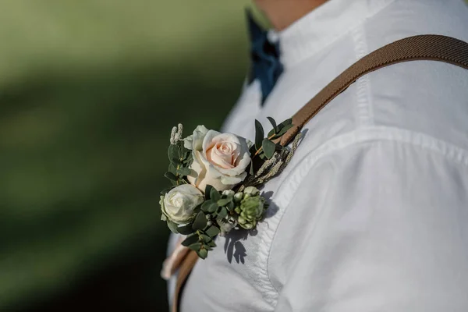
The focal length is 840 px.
What width must the gripper clear to close on the white rose at <218, 159> in centimeters?
4.5 centimeters
Would you mind estimating how wide the boutonniere is in centimeters?
8.3 centimeters
What's the distance to the green leaf at <258, 134> from the camera position in centimeters?
56.5 centimeters
Measure how far the green leaf at <258, 134> and the boutonniere at <221, 181> are from each other. In centimeters, please.
4.2 centimeters
what is distance between the white rose at <218, 159> and the navy blue bow tie at <263, 58>
In centimeters, please.
17.7 centimeters
